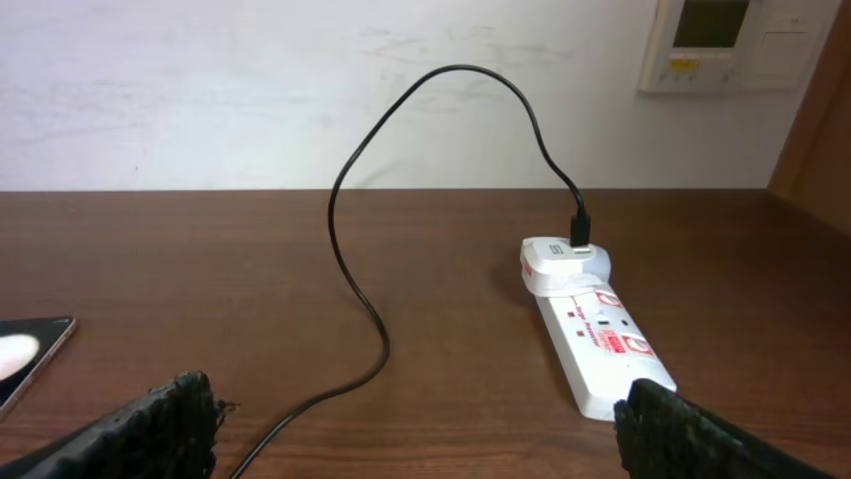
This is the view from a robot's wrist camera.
**Along the line the hand is pointing, how far ahead of the fingertips does the white adapter at pixel (607, 354) lie?**
6.6 inches

**How far in front of the end effector tip, along its axis, is the phone at pixel (33, 338)?**
7.8 inches

